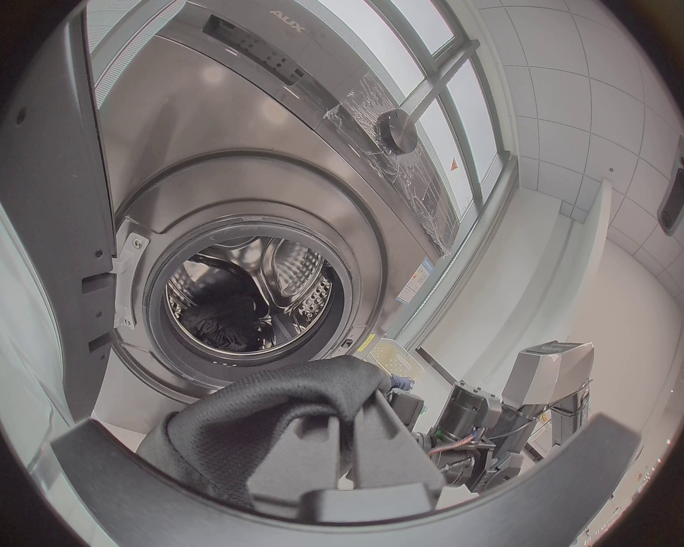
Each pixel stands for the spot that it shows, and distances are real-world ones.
[request] How long would a straight line from pixel (333,327) to pixel (493,199) be?
[reply] approx 254.5 cm
[request] What's the camera-distance offset of pixel (434,153) beyond pixel (436,243)?
[reply] 87.0 cm farther.
[request] Give the 3D distance separating pixel (296,198) and pixel (436,243).
[reply] Roughly 28.2 cm in a straight line.
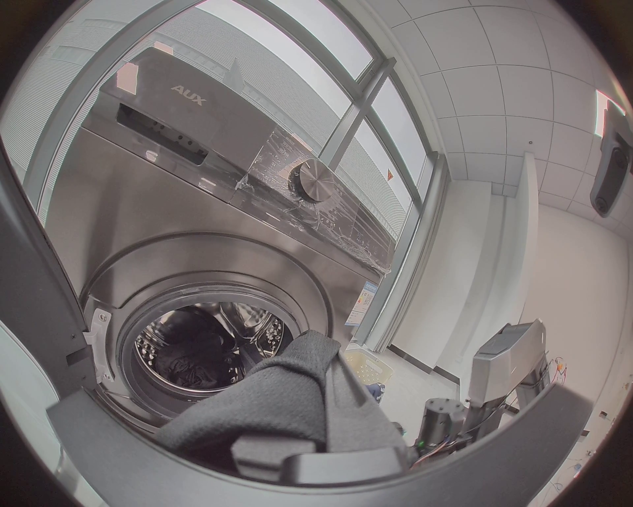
[request] How long would a straight line from pixel (416,356) to pixel (401,232) be?
[reply] approx 168.0 cm
[request] What's the camera-distance offset of pixel (401,232) beyond pixel (315,287)?
[reply] 180.0 cm farther.
[request] Give the 3D distance separating pixel (332,138) and pixel (241,353).
[reply] Roughly 133.2 cm in a straight line.
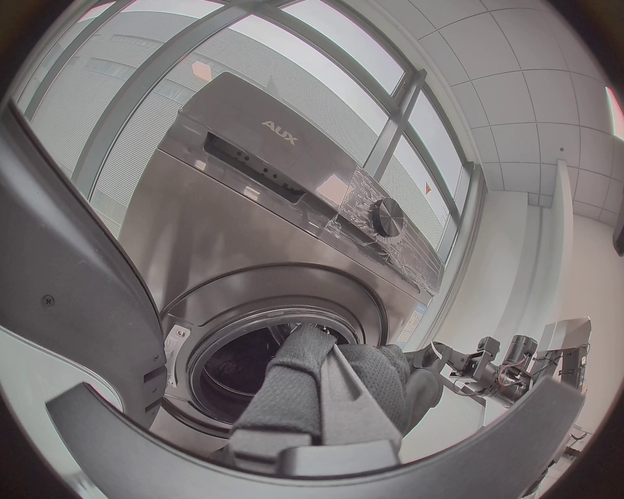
[request] How long would a straight line from pixel (216,371) to pixel (197,131) be?
[reply] approx 56.4 cm
[request] What's the camera-distance offset of pixel (216,371) beyond pixel (181,369)?
[reply] 21.0 cm farther.
[request] Give the 3D distance separating pixel (181,369) and pixel (208,294).
[reply] Roughly 14.0 cm in a straight line.
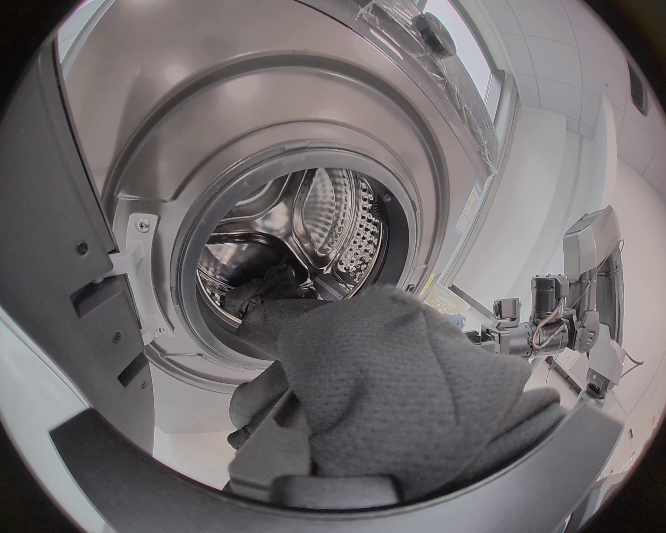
[request] How long would a straight line from pixel (463,257) to pixel (440,220) be?
[reply] approx 216.8 cm
[request] What's the camera-distance offset of pixel (194,394) beyond pixel (189,328)?
[reply] 4.3 cm farther.
[request] Give the 3D distance separating pixel (190,139) and pixel (190,248).
[reply] Roughly 8.0 cm in a straight line.
